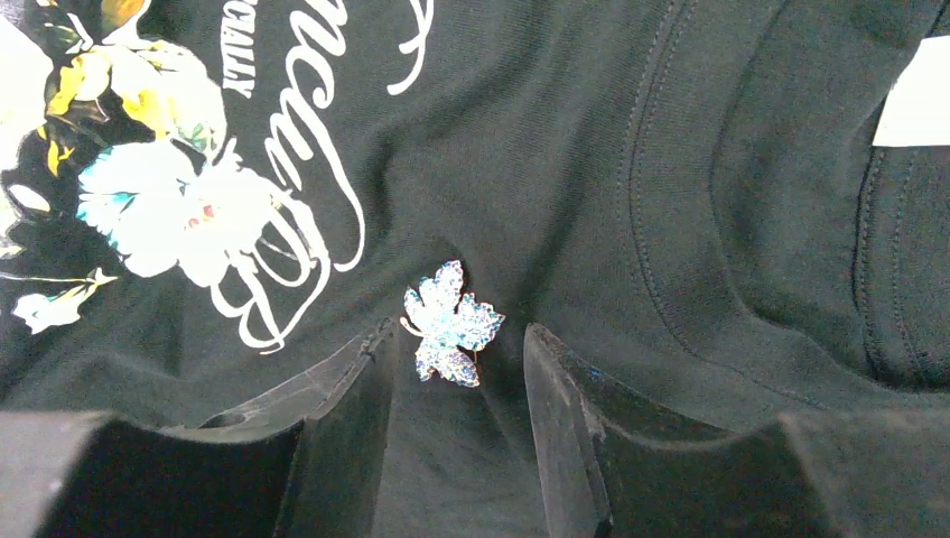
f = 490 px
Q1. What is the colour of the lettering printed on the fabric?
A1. The lettering printed on the fabric is white.

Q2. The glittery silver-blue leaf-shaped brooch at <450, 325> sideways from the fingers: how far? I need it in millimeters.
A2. left: 3 mm

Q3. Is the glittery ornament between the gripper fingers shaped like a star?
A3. No, it is shaped like a leaf.

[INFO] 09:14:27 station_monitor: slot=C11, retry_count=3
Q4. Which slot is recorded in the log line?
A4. The slot recorded in the log line is C11.

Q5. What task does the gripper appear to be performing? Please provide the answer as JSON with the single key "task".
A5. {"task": "positioning the gripper around a glittery ornament lying on a garment, apparently to pick it up or place it"}

